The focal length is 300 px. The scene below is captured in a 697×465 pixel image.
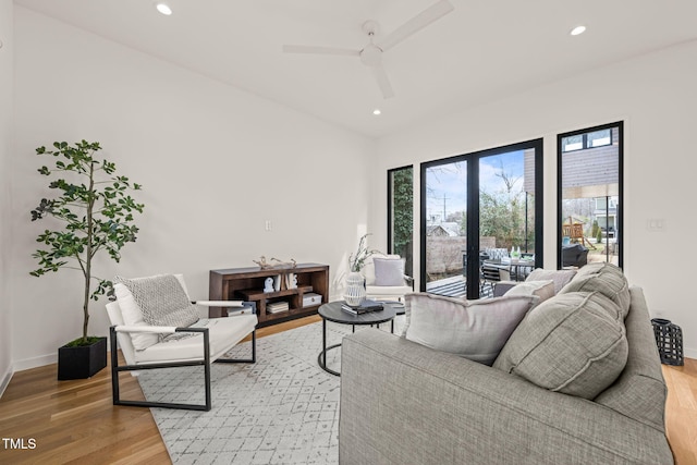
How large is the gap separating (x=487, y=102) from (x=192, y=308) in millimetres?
4193

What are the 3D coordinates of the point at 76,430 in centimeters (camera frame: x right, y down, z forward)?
(-151, 110, 165)

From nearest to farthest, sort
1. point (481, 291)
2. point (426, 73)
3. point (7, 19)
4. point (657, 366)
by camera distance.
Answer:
point (657, 366) → point (7, 19) → point (426, 73) → point (481, 291)

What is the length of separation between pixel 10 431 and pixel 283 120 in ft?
12.2

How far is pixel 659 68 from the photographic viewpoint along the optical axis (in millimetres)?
2812

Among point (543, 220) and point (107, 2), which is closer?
point (107, 2)

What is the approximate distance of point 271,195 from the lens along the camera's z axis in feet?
12.9

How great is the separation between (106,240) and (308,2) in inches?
97.9

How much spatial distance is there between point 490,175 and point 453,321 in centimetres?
357

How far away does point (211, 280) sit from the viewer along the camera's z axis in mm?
3336

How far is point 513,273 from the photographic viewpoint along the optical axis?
384 cm

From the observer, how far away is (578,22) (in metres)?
2.44

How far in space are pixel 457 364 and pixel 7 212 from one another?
320cm

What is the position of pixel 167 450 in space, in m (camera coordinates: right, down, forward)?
(-0.92, 1.10, 1.50)

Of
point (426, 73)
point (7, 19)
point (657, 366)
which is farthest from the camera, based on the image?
point (426, 73)

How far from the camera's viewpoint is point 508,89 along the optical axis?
359cm

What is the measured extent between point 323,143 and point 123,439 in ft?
13.0

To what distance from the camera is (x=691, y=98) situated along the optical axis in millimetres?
2676

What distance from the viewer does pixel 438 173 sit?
4.70 meters

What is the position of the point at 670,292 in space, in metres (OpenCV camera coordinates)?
(3.00, 0.56, 2.77)

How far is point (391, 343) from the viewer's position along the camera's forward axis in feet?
3.71

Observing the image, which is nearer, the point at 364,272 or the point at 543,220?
the point at 543,220
